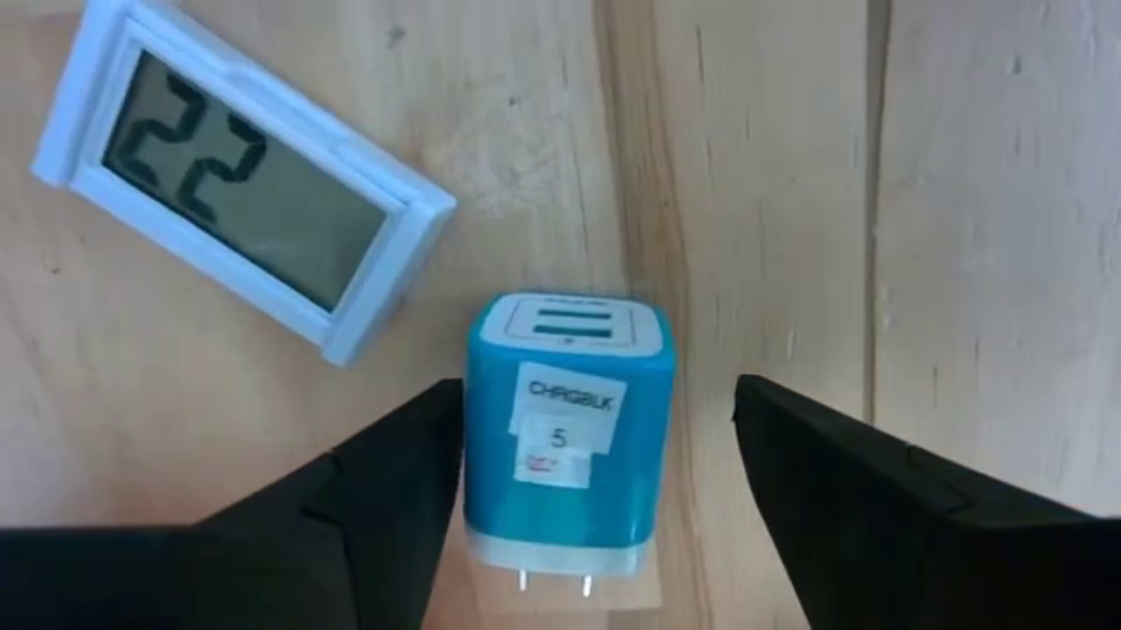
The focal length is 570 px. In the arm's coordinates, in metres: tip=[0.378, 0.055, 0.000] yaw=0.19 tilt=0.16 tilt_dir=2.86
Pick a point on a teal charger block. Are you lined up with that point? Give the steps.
Teal charger block: pixel (564, 438)
Where the gripper would land: (613, 406)
Gap right in the image ≈ -0.006 m
Gap up in the image ≈ 0.004 m
Image right, in the arm's axes = (cos(yaw), sin(yaw)) = (cos(0.19), sin(0.19)) = (0.982, 0.189)
Image up, in the arm's axes = (-sin(yaw), cos(yaw)) = (-0.189, 0.982)
Move = gap right × image right + gap up × image up = -0.006 × (0.982, 0.189) + 0.004 × (-0.189, 0.982) = (-0.007, 0.003) m
New position = tip + move = (0.378, 0.055) + (-0.007, 0.003) = (0.371, 0.058) m
Length of the move = √((-0.007)² + 0.003²) = 0.008 m
Lined up (within 0.02 m)? 0.008 < 0.02, so yes
